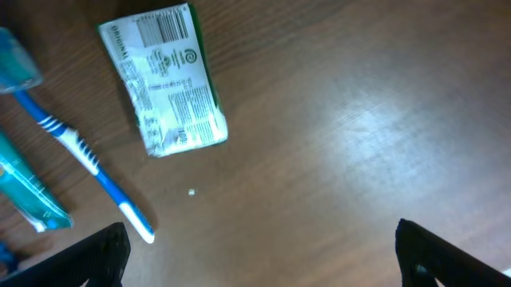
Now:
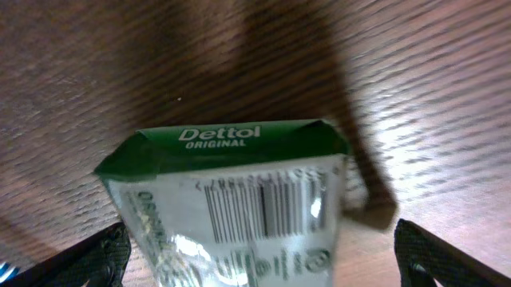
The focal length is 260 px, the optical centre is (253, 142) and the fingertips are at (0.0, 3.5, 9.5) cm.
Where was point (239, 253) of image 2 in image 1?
[155, 51]
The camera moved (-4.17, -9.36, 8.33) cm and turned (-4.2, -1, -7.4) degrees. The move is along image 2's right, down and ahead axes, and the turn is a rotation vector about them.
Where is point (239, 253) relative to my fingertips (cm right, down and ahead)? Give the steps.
In image 1: (155, 51)
Lens distortion: small
With the camera's turn undone = (155, 51) rotated by (4.2, 1, 7.4) degrees = (171, 18)
Parallax in y = 18 - 253 = -235 px
Pixels from centre = 18 - 142 = -124 px
Depth = (focal length · move down - pixels from centre · move ahead) / parallax = (260 · (-9.36) - (-124) · 8.33) / (-235) = (-2433.6 - (-1032.92)) / (-235) = -1400.68 / (-235) = 6.0 cm
Right of the camera = (x - centre x) · depth / focal length = (239 - 253) · 6.0 / 260 = -0.3 cm
Down from the camera = (y - centre y) · depth / focal length = (253 - 142) · 6.0 / 260 = 2.6 cm
Offset = (right, down, depth) - fingertips = (-0.3, 2.6, 6.0) - (0.0, 3.5, 9.5) = (-0.3, -0.9, -3.5) cm
Between the fingers? no
